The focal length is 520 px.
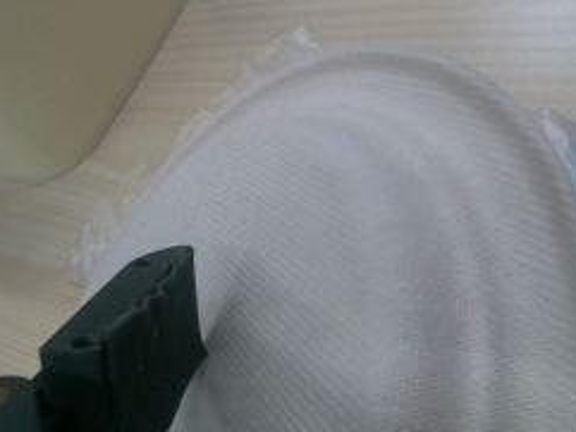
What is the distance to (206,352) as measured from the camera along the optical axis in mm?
101

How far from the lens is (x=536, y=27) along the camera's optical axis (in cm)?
18.2

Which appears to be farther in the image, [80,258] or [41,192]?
[41,192]

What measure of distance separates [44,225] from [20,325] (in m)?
0.05

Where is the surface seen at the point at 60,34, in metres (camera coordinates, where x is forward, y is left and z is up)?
(0.224, 0.092, 0.074)

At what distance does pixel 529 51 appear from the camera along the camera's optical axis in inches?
6.98

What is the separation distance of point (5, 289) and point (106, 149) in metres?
0.07

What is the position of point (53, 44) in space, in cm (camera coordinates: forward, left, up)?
(22.2, 9.4, 7.0)

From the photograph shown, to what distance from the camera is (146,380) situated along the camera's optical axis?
0.08m

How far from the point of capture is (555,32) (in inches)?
6.98

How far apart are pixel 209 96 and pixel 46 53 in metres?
0.07

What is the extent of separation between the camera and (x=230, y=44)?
9.80 inches

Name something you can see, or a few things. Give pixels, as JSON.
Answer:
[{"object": "plate", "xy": [400, 349]}]

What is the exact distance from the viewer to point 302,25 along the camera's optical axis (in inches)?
9.29

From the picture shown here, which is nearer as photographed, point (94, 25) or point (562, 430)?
point (562, 430)

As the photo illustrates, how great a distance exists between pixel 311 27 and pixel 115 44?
3.53 inches

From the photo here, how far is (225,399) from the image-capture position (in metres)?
0.09

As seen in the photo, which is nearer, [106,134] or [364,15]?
[364,15]
